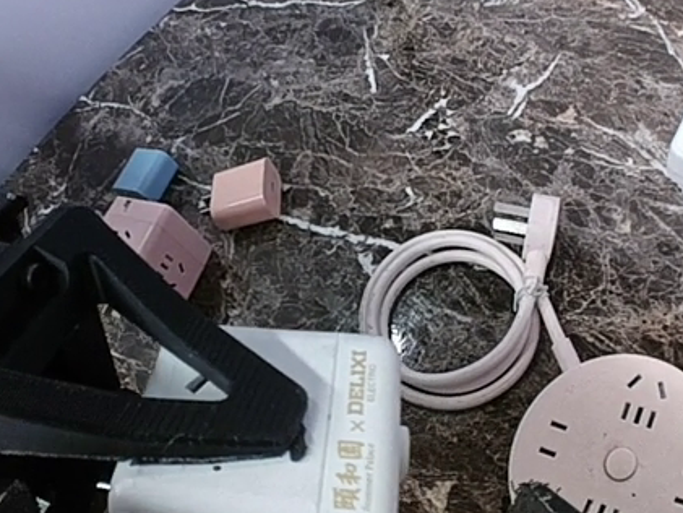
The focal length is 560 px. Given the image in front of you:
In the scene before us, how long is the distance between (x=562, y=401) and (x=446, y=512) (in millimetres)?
78

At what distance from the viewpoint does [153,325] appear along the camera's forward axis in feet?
0.38

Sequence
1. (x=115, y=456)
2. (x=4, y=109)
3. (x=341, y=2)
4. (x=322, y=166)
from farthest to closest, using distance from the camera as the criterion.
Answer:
1. (x=4, y=109)
2. (x=341, y=2)
3. (x=322, y=166)
4. (x=115, y=456)

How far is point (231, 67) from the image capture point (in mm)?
504

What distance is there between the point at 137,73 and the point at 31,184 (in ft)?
0.56

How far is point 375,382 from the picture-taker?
115 mm

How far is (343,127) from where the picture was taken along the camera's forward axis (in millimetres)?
408

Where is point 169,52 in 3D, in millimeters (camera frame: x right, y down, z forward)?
(-188, -227, 569)

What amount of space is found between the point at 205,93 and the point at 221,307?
23.5 cm

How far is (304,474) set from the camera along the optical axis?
0.328ft

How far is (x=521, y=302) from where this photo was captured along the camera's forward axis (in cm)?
27.1

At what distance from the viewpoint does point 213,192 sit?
0.38m

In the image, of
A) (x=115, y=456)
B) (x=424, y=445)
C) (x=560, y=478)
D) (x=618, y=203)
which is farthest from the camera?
(x=618, y=203)

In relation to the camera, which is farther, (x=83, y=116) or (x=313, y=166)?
(x=83, y=116)

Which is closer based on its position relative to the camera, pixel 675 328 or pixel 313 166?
pixel 675 328

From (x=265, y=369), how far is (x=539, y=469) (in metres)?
0.17

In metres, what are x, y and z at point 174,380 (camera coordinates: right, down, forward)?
(-0.036, 0.027, 0.114)

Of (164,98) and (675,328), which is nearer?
(675,328)

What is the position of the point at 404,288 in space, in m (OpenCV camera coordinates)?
(0.037, 0.018, 0.323)

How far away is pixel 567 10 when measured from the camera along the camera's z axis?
1.274 feet

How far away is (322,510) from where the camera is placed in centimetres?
9.5

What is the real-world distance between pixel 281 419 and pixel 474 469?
187mm

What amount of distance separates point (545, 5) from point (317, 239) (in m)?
0.27
